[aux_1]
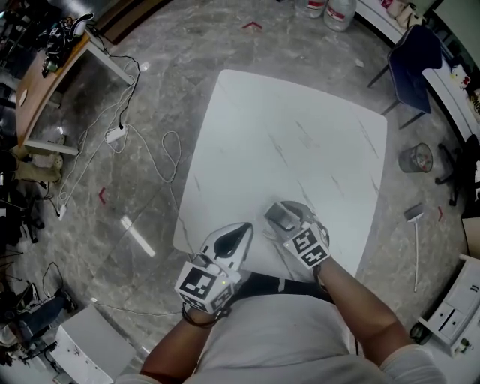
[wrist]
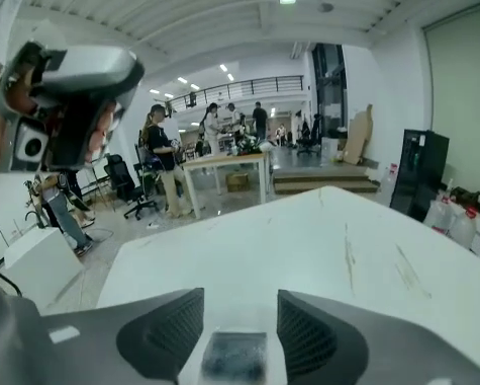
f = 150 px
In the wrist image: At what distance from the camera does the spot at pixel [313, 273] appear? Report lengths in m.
0.21 metres
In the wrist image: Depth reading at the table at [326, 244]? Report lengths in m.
0.27 metres
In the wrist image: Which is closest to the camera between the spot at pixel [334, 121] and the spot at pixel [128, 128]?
The spot at pixel [128, 128]
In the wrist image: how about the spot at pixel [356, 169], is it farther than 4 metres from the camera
Nope
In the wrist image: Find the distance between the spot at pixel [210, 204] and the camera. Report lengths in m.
2.77 metres
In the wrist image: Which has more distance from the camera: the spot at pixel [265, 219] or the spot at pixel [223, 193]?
The spot at pixel [223, 193]
